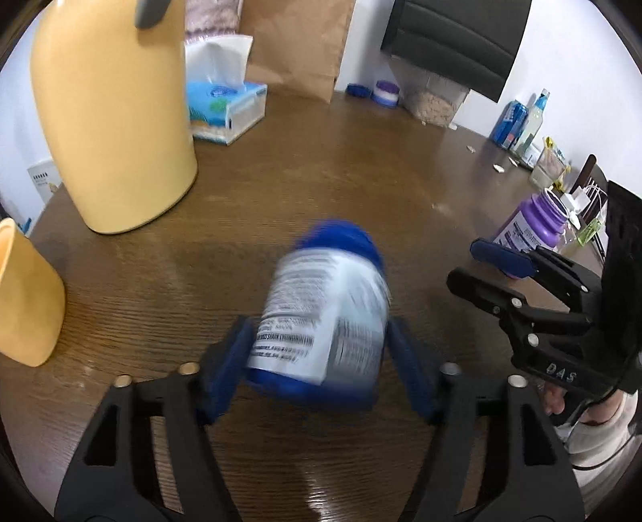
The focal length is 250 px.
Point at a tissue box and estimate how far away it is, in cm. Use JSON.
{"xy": [221, 113], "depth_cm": 22.6}
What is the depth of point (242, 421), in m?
0.11
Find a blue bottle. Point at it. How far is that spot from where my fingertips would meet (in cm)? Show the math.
Where the fingertips would meet: at (318, 319), depth ≈ 13.1 cm
Blue bottle: at (317, 348), depth ≈ 8.9 cm
Ahead = object depth − fingertip depth = 8.9 − 13.1 = -4.2 cm
Right of the fingertips ≈ 0.0 cm
Down from the fingertips ≈ 0.0 cm
Total distance = √(ahead² + right² + down²) = √((-4.2)² + 0.0² + 0.0²) = 4.2 cm
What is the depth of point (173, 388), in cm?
6.2
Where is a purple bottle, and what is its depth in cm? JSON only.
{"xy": [518, 234], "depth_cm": 19.2}
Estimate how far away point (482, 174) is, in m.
0.36
